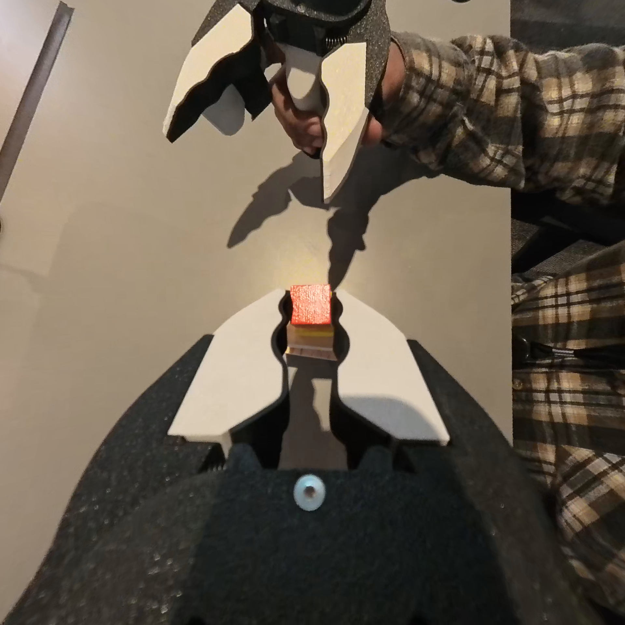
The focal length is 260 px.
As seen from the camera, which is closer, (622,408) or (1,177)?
(622,408)

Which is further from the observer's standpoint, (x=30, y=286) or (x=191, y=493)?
(x=30, y=286)

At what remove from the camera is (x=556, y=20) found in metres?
1.229

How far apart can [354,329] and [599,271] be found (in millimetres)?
328

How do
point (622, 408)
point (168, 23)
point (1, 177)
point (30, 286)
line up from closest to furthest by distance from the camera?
point (622, 408), point (30, 286), point (1, 177), point (168, 23)

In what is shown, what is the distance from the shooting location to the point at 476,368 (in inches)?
10.01

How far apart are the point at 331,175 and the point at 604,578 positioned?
0.388m

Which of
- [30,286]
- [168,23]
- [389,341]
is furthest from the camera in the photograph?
[168,23]

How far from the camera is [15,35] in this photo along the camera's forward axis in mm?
352

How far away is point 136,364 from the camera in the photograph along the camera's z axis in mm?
266

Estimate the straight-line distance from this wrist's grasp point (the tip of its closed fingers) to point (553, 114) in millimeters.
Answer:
300

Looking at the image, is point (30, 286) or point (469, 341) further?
point (30, 286)

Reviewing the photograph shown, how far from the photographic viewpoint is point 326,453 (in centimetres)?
24.5

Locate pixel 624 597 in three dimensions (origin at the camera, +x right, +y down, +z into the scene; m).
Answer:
(0.248, 0.227, 0.209)

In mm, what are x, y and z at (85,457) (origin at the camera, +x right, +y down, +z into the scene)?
(-217, 139, 251)

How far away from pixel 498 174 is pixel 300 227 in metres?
0.217

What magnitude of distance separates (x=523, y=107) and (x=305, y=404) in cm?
34.9

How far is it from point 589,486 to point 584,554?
0.061m

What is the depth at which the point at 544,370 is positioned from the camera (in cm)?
27.3

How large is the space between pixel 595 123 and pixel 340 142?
0.900ft

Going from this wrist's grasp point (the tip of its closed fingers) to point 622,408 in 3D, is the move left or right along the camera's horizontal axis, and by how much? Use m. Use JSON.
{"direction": "right", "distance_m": 0.264}

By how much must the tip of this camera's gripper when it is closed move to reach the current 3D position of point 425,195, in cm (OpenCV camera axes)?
(12.6, -11.9, 14.7)

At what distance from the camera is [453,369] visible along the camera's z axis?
255 mm

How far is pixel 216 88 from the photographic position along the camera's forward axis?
0.173 metres

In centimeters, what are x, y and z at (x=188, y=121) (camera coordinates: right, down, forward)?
(-8.4, -12.8, 17.6)

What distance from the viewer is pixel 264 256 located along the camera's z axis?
283mm

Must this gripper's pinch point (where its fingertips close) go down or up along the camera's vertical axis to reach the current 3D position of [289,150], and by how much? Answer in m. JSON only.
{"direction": "up", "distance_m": 0.180}
